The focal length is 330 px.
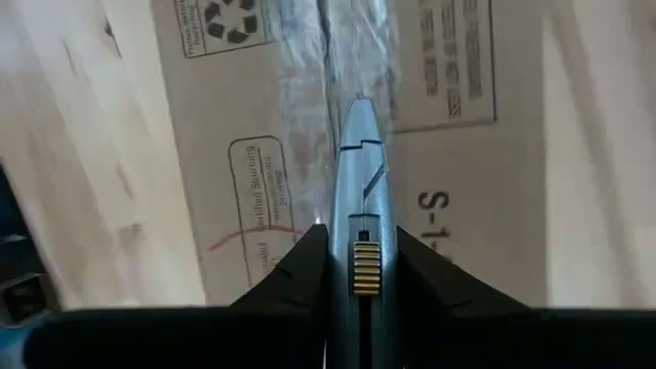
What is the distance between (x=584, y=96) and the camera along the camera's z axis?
0.746 feet

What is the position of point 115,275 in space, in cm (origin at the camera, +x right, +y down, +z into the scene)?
(-22.0, 9.5, 34.4)

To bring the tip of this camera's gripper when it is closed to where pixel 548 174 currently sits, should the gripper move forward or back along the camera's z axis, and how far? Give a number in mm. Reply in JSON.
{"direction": "forward", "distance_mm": 130}

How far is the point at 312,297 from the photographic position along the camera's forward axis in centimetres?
6.1

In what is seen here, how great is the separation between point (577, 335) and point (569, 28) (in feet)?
0.850

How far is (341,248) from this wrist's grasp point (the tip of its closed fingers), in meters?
0.028

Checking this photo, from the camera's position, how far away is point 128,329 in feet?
0.114

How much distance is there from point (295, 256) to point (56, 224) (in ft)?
1.272

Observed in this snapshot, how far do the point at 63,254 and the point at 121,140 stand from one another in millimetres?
151

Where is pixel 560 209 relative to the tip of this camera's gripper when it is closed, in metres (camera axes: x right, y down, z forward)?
(0.160, 0.000, 0.133)

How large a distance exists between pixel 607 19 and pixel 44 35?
1.534 ft

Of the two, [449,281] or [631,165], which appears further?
[631,165]

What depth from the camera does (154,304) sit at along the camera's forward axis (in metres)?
0.340

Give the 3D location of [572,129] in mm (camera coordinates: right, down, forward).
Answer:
(172, -38, 232)

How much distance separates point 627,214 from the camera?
0.233m

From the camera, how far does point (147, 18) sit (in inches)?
11.48

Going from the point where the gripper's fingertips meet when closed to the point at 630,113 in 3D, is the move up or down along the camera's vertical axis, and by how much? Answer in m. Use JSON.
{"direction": "up", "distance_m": 0.066}

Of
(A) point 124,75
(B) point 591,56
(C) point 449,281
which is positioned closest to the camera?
(C) point 449,281

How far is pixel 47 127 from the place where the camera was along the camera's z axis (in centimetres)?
32.9

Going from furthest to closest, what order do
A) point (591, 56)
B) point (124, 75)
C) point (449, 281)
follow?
point (124, 75) > point (591, 56) > point (449, 281)

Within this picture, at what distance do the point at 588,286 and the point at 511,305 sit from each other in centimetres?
25.1

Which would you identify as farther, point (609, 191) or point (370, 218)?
point (609, 191)

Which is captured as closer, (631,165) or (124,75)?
(631,165)

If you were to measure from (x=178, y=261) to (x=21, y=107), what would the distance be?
223 mm

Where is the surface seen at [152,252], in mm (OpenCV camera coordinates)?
(-174, 69, 329)

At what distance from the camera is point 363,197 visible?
0.279 feet

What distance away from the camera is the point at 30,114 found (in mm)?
330
